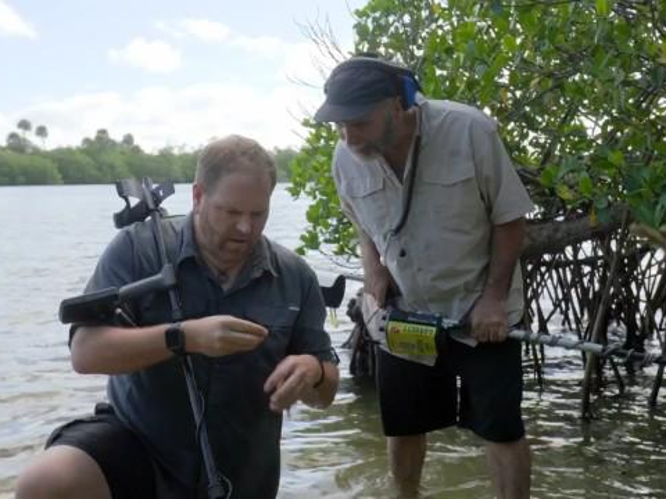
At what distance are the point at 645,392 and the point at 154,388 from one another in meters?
4.72

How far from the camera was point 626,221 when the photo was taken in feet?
17.6

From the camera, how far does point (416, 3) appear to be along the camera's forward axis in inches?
266

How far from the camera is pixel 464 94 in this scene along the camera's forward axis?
17.7ft

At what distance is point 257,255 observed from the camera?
3.04m

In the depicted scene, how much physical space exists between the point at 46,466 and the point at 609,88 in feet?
9.31

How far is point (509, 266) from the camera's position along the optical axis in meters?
3.50

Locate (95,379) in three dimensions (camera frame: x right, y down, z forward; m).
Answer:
(-1.94, 1.06, 8.22)

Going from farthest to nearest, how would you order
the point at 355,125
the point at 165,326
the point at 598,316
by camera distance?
the point at 598,316 > the point at 355,125 > the point at 165,326

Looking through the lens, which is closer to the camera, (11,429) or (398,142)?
(398,142)

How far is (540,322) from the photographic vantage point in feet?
24.5

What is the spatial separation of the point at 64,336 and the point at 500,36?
7182 mm

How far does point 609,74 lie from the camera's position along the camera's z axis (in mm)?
4157

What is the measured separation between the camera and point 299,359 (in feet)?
9.24

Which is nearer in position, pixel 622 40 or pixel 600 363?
pixel 622 40

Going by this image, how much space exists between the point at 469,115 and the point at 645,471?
2465mm

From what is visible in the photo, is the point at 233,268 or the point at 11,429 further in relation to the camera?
the point at 11,429

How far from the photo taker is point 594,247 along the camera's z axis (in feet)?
23.0

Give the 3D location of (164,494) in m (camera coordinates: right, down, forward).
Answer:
(-0.49, 0.71, 2.92)

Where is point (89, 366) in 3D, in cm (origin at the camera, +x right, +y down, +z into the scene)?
(-66, 32, 273)

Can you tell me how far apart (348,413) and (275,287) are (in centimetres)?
364

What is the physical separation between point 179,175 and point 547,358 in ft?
200

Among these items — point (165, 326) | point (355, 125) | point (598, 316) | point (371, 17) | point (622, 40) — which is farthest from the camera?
point (371, 17)
